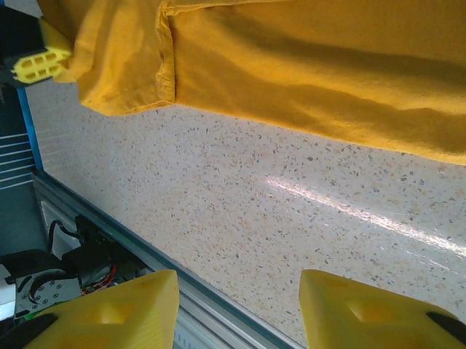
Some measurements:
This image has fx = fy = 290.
Query: left or right of the gripper, the cloth at (360, 72)?
Result: right
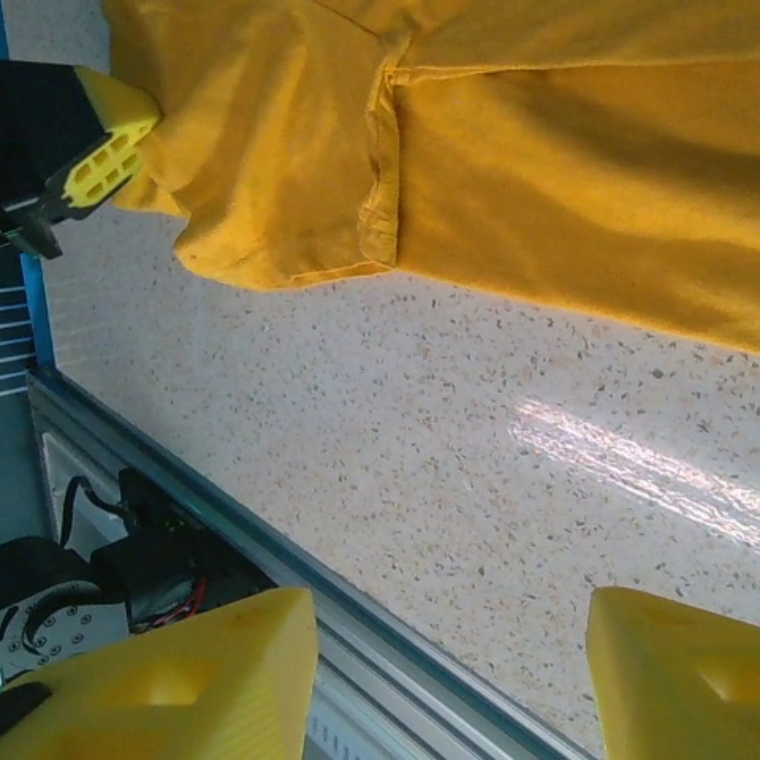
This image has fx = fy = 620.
Query: left or right of the gripper, the cloth at (708, 170)?
Result: right
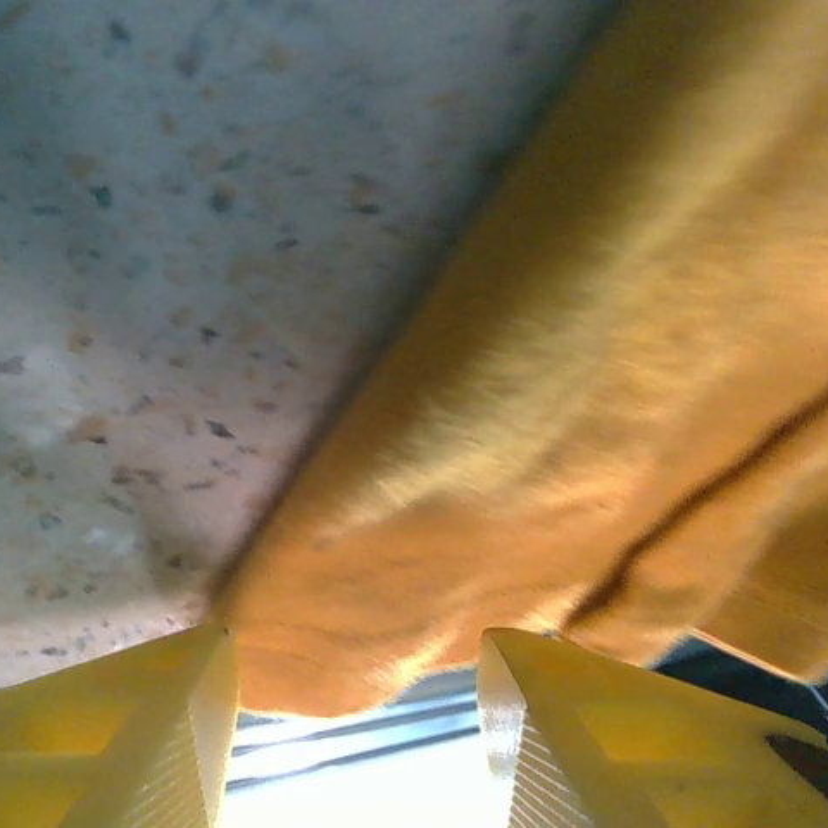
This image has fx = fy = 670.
Query: left or right of the gripper, the cloth at (621, 444)?
Result: right
